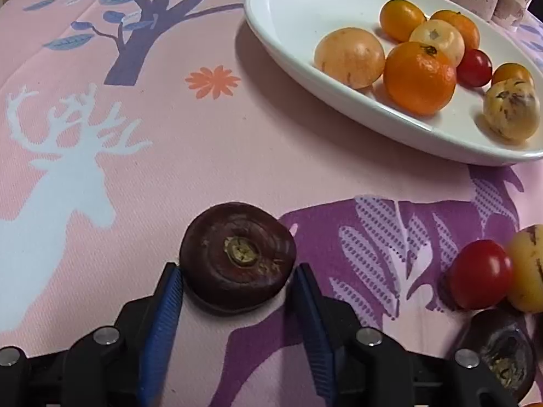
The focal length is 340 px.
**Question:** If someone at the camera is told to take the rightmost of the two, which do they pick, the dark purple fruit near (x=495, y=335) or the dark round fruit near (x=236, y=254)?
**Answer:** the dark purple fruit

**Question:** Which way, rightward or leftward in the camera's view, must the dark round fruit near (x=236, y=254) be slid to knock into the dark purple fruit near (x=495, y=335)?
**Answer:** rightward

